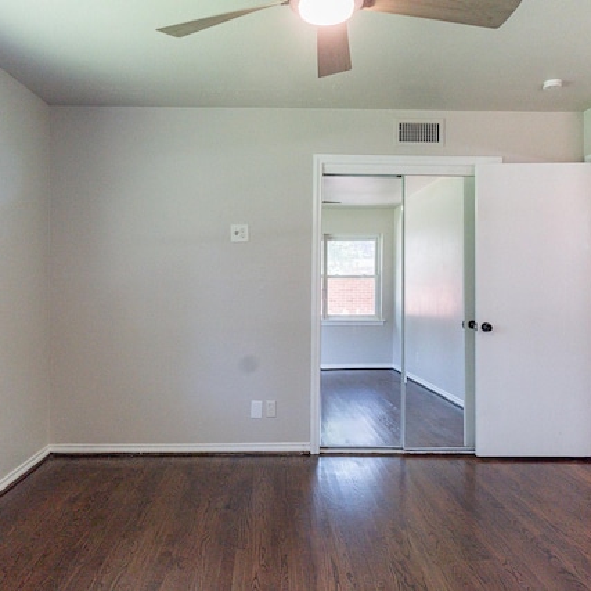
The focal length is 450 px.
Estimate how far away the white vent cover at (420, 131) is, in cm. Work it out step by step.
Edges: (396, 132), (443, 132)
Physical size ≈ 32.4 cm
Apparent size = 443 - 396 = 47 px
Depth = focal length · physical size / apparent size = 450 · 32.4 / 47 = 310.2 cm
